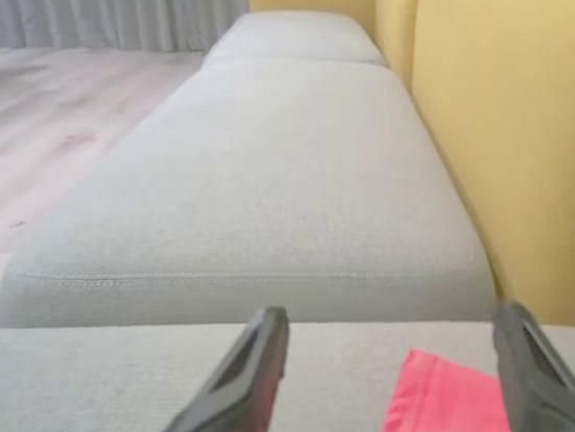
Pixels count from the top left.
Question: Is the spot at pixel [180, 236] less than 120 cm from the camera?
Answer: Yep.

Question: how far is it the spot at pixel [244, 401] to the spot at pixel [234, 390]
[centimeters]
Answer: 0.3 cm.

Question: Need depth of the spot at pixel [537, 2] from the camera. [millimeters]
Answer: 571 mm.

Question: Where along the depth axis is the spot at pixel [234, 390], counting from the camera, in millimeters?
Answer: 84 mm.

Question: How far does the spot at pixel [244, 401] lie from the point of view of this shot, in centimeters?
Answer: 8.2 cm.

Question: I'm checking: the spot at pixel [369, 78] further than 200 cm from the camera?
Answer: Nope.

